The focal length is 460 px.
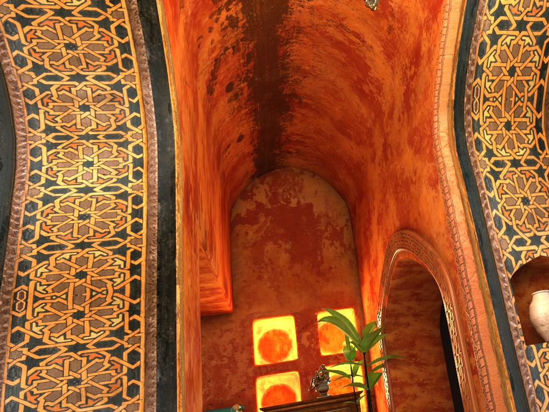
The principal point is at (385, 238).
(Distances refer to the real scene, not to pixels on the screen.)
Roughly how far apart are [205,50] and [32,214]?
231 centimetres

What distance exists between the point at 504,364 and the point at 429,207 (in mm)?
1662

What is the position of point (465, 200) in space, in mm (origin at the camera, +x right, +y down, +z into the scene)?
(641, -301, 3639)

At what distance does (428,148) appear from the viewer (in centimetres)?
424

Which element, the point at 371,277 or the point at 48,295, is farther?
the point at 371,277

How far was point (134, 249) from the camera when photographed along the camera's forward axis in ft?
9.76

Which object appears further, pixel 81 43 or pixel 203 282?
pixel 203 282

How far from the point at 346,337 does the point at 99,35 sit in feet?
14.7

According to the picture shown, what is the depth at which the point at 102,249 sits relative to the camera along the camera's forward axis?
2931 millimetres

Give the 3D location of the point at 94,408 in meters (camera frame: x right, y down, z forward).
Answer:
(-1.66, 0.98, 2.63)

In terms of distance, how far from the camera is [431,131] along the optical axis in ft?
13.5

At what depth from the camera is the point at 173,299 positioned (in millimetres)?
2923

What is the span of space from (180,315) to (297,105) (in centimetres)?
436

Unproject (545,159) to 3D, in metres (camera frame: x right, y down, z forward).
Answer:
(1.38, -0.69, 3.96)

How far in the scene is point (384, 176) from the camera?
18.9 feet

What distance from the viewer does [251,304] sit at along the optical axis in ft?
23.9

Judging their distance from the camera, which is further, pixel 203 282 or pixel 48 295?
pixel 203 282

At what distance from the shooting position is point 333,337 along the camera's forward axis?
8.16 meters

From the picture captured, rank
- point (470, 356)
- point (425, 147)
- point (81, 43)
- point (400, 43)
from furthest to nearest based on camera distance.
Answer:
point (400, 43)
point (425, 147)
point (470, 356)
point (81, 43)

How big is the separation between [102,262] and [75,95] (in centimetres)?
115

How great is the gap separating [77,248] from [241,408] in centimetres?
385

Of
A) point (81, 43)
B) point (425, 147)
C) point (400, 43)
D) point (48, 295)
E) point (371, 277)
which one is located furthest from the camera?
point (371, 277)

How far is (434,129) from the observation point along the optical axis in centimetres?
382
